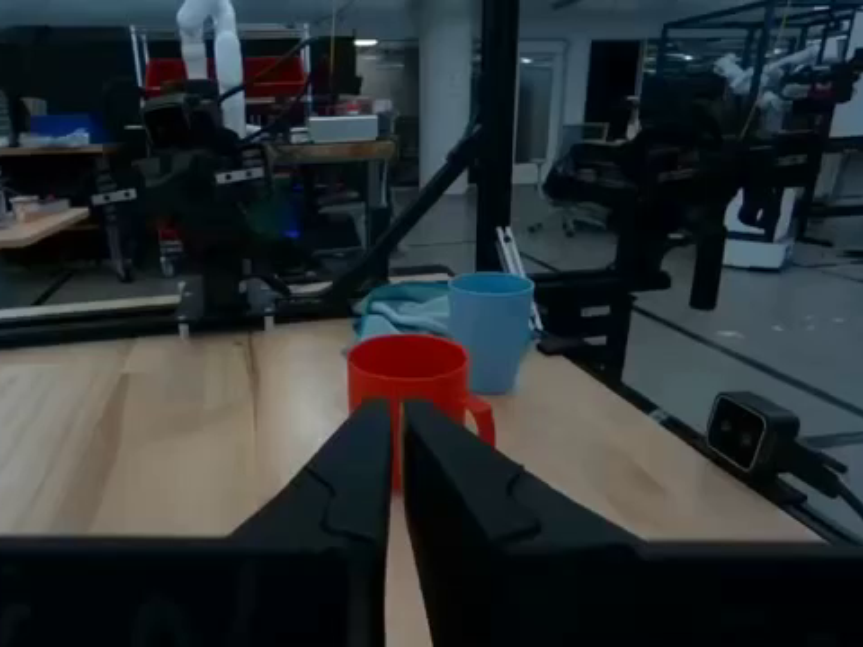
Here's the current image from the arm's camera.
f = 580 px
<question>left or right: gripper position relative to the light blue cup near column 493, row 295 in the image?</question>
<answer>Left</answer>
<question>quick check: gripper to the left of the red cup near column 432, row 360? (yes/no)</question>
<answer>Yes</answer>
<question>Which way, up or down in the image, would the handle have to slide to end up at the light blue cup near column 493, row 295?</question>
<answer>Up</answer>
<question>Quick one: is the handle right or left of the gripper in the frame?</question>
<answer>Right</answer>
